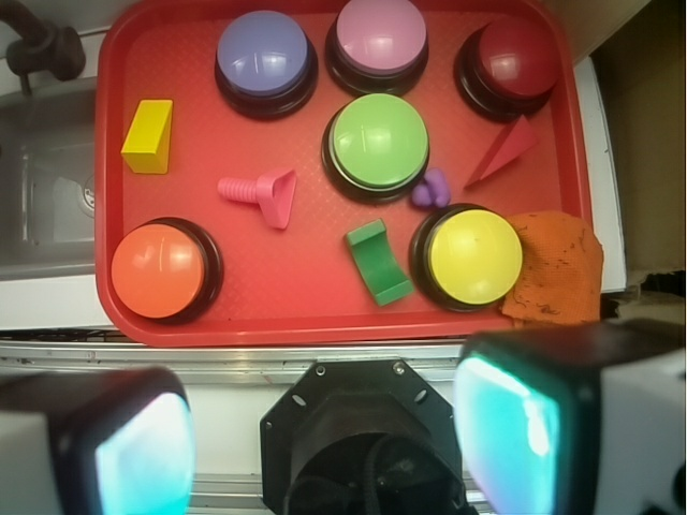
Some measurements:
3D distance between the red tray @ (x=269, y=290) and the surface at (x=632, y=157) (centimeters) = 34.9
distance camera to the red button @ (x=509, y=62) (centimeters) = 27.4
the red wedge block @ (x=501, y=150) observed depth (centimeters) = 27.3
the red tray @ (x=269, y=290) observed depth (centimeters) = 30.1
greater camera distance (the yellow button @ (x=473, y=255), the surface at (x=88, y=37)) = surface at (x=88, y=37)
